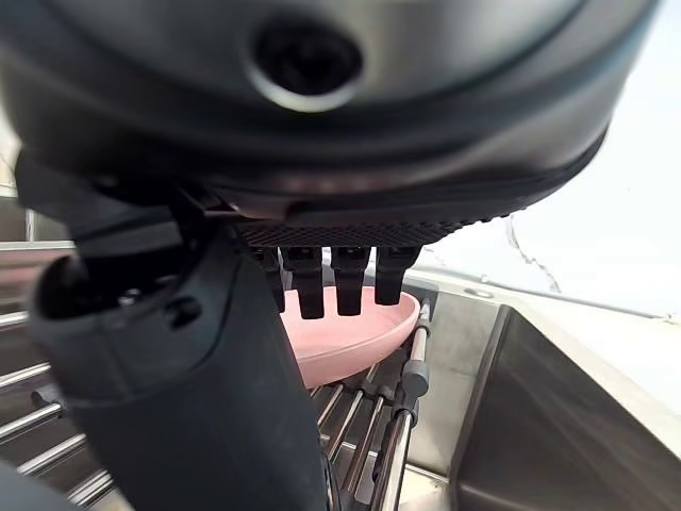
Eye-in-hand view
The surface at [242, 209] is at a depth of 0.063 m.
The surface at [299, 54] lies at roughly 0.045 m from the camera.
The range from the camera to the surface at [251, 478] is 0.063 m.
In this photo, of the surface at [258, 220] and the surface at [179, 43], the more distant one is the surface at [258, 220].
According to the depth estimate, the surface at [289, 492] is 0.069 m from the camera.
